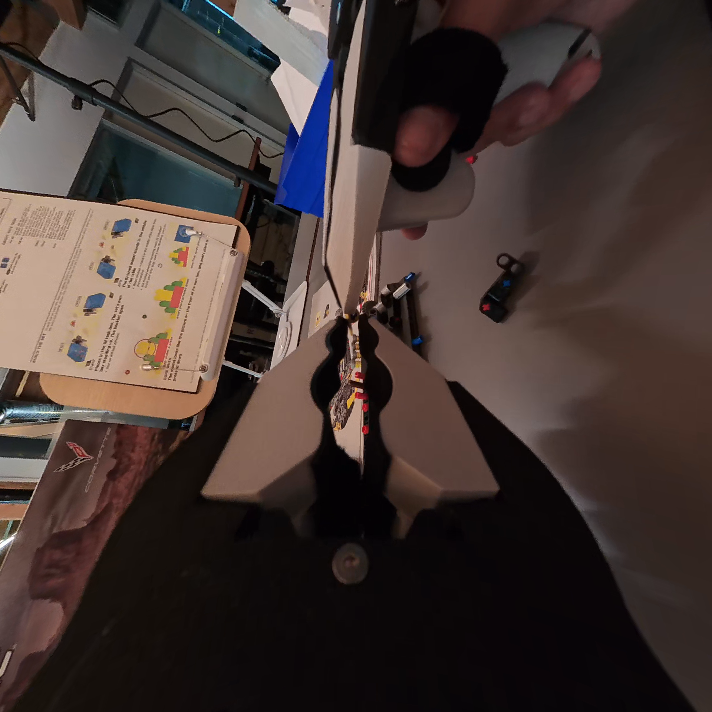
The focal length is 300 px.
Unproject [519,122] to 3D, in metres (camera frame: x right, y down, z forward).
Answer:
(0.073, -0.104, 0.133)

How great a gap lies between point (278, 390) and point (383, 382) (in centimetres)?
3.4

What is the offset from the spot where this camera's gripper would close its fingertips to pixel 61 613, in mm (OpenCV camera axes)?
(-286, 264, 137)

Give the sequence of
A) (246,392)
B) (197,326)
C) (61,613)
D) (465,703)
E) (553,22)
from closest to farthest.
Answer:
(465,703) < (246,392) < (553,22) < (61,613) < (197,326)

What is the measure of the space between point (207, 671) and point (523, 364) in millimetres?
162

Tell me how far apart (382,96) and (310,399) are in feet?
0.318

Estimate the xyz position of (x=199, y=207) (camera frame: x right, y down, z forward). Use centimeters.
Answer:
(-208.3, -197.0, 397.2)

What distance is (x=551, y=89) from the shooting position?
0.132 m

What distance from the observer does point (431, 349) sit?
0.721 feet

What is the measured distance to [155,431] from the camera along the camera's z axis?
0.384 meters

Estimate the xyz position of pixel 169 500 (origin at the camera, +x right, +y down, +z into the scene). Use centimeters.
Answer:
(-3.9, 3.0, 6.3)

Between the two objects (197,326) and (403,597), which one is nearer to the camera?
(403,597)

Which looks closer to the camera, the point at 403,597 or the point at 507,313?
the point at 403,597

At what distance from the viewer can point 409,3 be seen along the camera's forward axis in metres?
0.083

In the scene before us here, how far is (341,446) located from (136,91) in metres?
5.518

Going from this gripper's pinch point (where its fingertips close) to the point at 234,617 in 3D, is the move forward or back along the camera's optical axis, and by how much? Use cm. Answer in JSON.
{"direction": "back", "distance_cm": 10.9}

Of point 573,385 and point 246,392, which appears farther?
point 573,385

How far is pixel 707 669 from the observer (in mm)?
85

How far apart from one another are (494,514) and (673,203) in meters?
0.144

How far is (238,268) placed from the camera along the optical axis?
483mm

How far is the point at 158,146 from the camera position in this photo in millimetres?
3724

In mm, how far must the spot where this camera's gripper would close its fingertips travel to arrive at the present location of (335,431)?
184

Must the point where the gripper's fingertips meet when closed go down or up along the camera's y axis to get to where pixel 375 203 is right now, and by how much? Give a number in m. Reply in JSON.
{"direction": "up", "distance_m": 0.042}

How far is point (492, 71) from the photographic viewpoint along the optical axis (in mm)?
102

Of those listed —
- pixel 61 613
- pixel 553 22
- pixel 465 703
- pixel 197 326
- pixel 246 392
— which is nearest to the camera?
pixel 465 703

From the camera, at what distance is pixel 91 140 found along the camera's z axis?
3343 millimetres

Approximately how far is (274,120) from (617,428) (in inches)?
236.53
